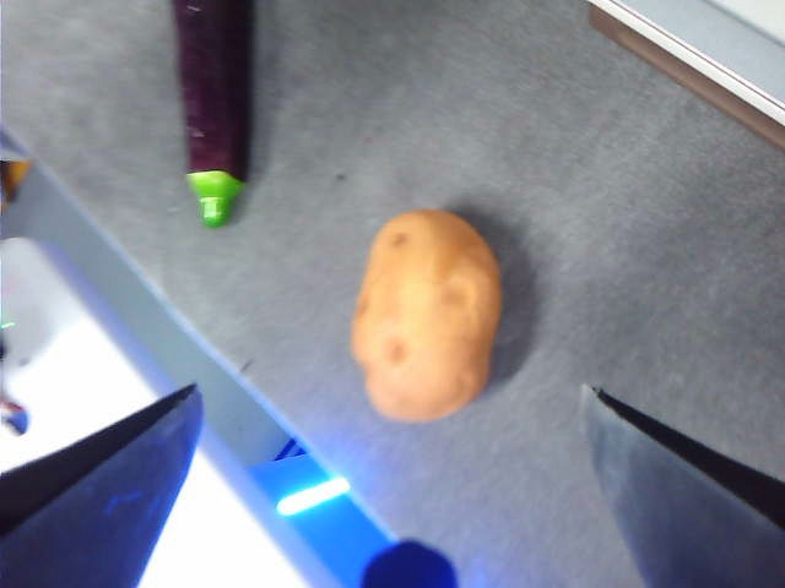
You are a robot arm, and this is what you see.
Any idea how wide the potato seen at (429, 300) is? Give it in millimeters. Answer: roughly 60 millimeters
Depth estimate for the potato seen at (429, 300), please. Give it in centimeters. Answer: roughly 22.1 centimeters
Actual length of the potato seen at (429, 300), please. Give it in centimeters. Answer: roughly 9.2 centimeters
